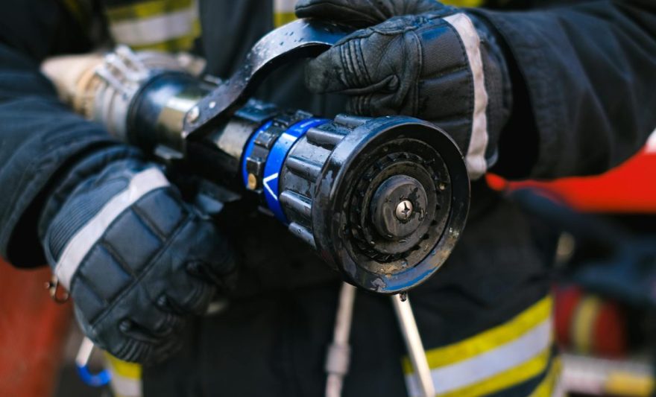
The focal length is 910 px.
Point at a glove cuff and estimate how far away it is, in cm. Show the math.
Location: (80, 177)
Opposite edges: (37, 226), (124, 144)
Size in pixels = sqrt((124 - 37)^2 + (226 - 144)^2) = 120 px
True size ≈ 8.6 cm
Distance from the camera = focal length * true size / size in pixels = 910 * 8.6 / 120 = 65.2 cm
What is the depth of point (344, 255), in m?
0.51
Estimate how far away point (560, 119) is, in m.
0.64
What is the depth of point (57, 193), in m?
0.65
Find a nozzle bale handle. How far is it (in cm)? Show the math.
Location: (259, 68)
Opposite edges: (182, 132), (328, 22)
Size in pixels = sqrt((328 - 182)^2 + (132 - 22)^2) = 183 px
True size ≈ 11.9 cm
Distance from the camera = focal length * true size / size in pixels = 910 * 11.9 / 183 = 59.2 cm
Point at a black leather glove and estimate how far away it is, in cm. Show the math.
Location: (132, 253)
Opposite edges: (86, 158), (174, 347)
Size in pixels = sqrt((174 - 86)^2 + (347 - 158)^2) = 208 px
True size ≈ 14.1 cm
Distance from the camera = focal length * true size / size in pixels = 910 * 14.1 / 208 = 61.7 cm
